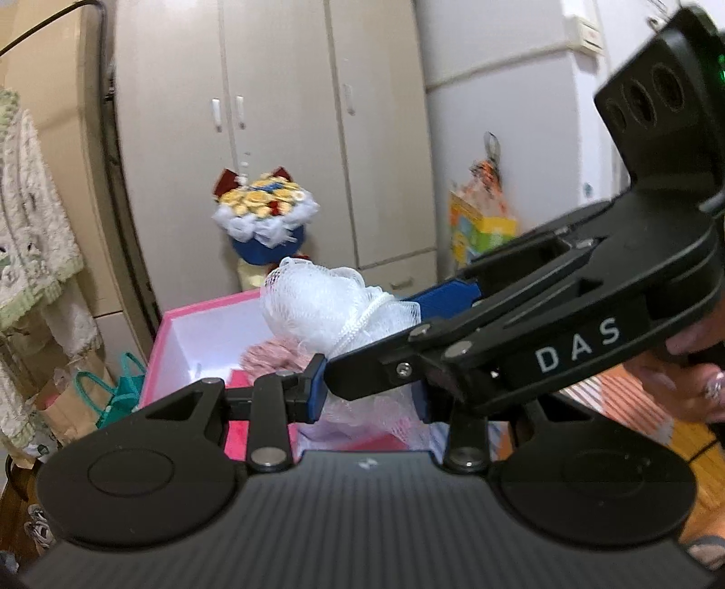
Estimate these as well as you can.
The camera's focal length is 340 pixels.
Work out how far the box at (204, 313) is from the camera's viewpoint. Approximately 409 millimetres.
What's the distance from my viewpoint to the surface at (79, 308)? Somewhere near 849 millimetres.
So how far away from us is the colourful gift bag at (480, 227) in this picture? The camera is 854 millimetres from the colourful gift bag at (480, 227).
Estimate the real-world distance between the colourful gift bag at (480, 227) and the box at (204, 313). About 706 millimetres apart.
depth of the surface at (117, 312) It's 965 millimetres away.
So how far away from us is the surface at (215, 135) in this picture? The depth is 863 millimetres.
